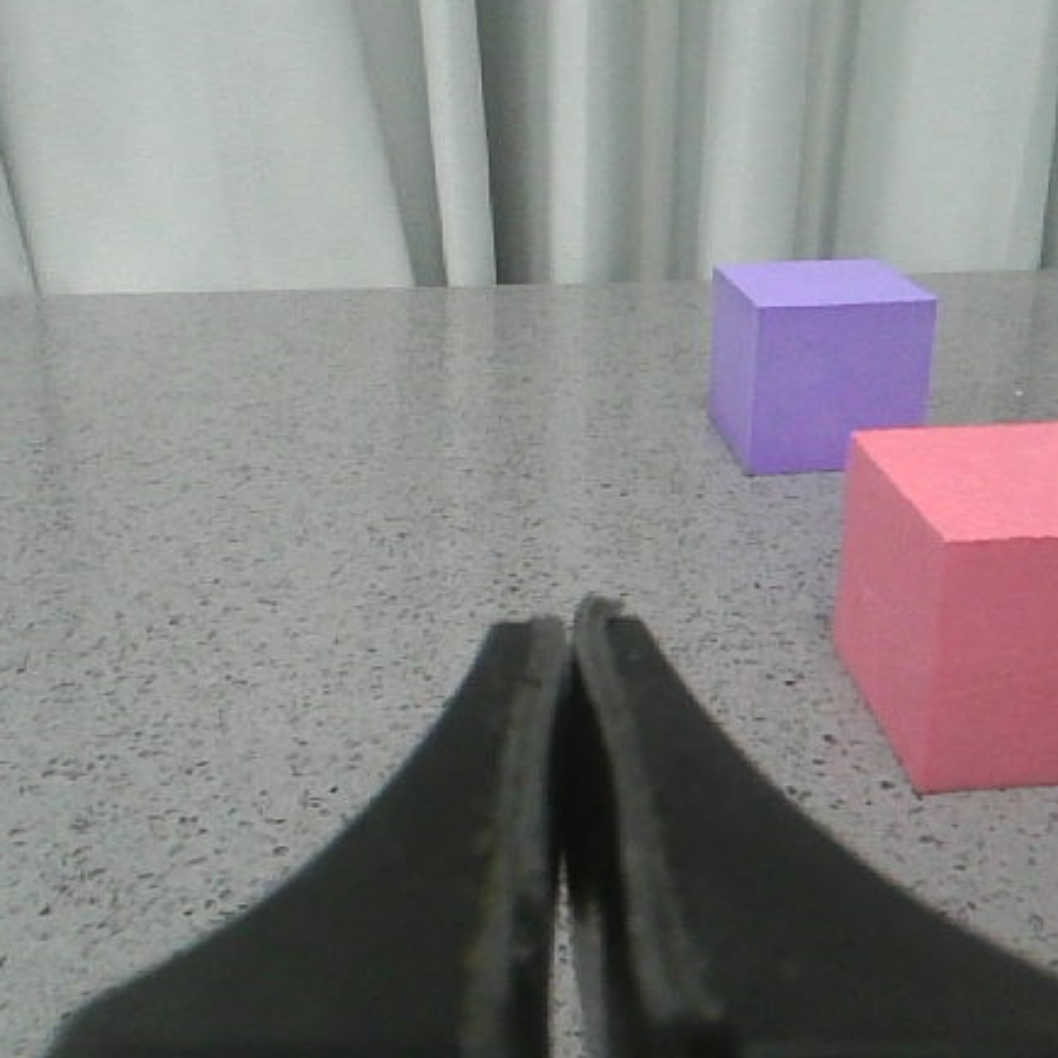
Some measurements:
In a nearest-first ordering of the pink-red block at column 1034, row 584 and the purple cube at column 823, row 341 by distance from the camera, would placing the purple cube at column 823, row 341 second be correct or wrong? correct
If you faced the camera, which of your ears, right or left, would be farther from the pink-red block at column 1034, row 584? right
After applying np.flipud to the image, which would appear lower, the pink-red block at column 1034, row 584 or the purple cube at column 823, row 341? the purple cube
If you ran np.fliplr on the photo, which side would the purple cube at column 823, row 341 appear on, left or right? left
